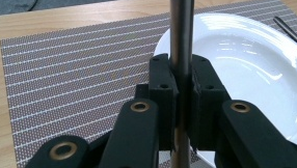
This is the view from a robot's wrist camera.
Tell me: the spot at (261, 120) or the spot at (254, 83), which is nearer the camera?
A: the spot at (254, 83)
B: the spot at (261, 120)
-> B
What depth does the camera see the plate @ (264, 65) at?
A: 27.4 centimeters
B: 13.8 centimeters
-> A
Which one's further back, the spot at (97, 59) or the utensil @ (182, 15)?
A: the spot at (97, 59)
B: the utensil @ (182, 15)
-> A
which of the spot at (37, 50) and the spot at (213, 102) does the camera see from farther away
A: the spot at (213, 102)
B: the spot at (37, 50)
-> B
In this photo, does the spot at (267, 31) lie less than 40 centimeters from the point the shot was taken from?
A: No
B: Yes
-> B
Depth estimate for the spot at (56, 135), please.
A: 20.3 centimeters
B: 38.1 centimeters
C: 5.8 centimeters
D: 10.8 centimeters
-> A
Give an estimate of the distance between the spot at (267, 31) and the plate @ (264, 65).
A: 2.7 centimeters
B: 4.6 centimeters
-> B
